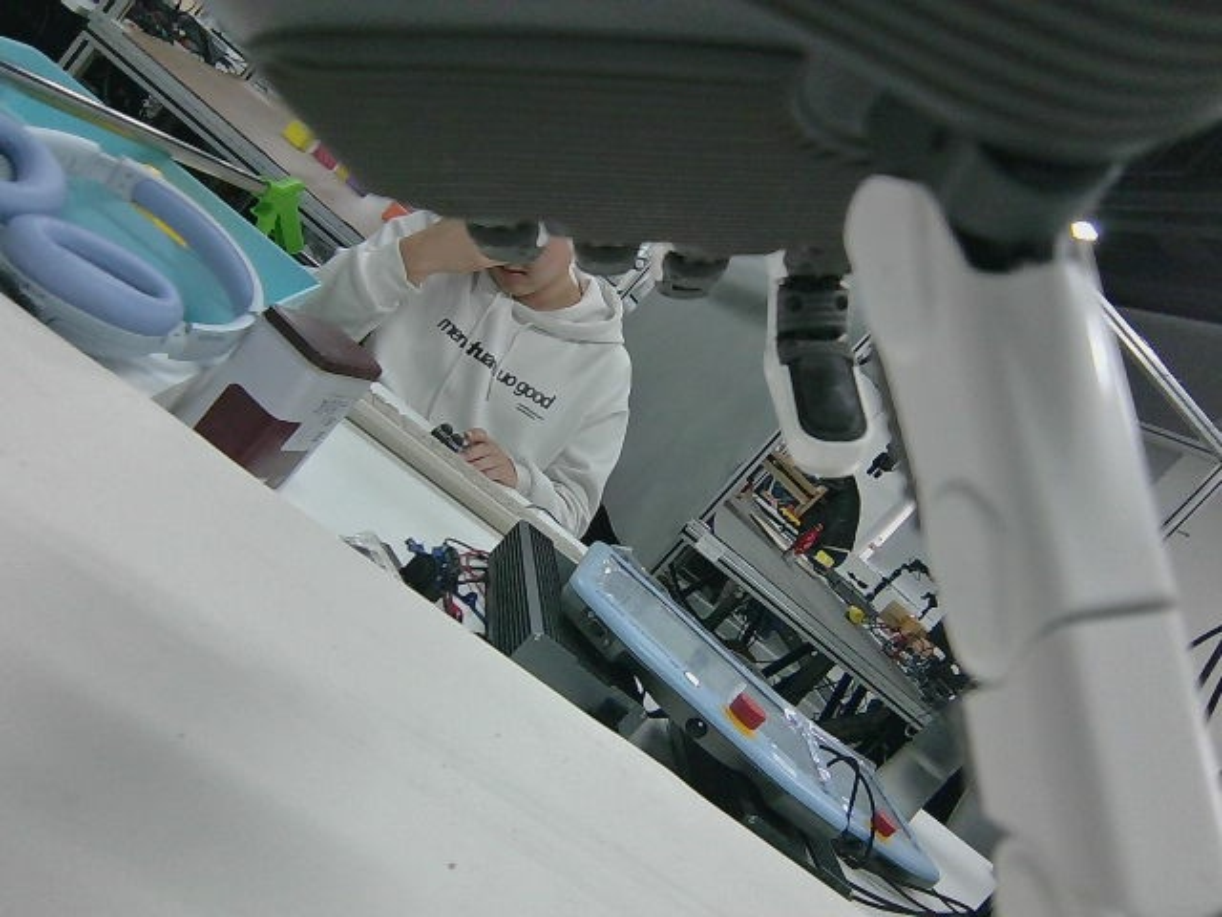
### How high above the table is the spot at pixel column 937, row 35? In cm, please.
22.5 centimeters.

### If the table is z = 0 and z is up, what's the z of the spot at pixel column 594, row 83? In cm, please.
21.0 centimeters.

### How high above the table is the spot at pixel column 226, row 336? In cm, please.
2.4 centimeters.

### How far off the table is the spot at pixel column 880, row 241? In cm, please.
21.7 centimeters.

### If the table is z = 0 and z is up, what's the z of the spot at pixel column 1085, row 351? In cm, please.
21.9 centimeters.

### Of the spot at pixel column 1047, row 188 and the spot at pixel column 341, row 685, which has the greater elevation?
The spot at pixel column 1047, row 188.

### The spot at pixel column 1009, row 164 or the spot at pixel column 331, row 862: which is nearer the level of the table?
The spot at pixel column 331, row 862.

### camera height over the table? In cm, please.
19.6 centimeters.

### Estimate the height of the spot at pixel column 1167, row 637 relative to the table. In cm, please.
20.6 centimeters.

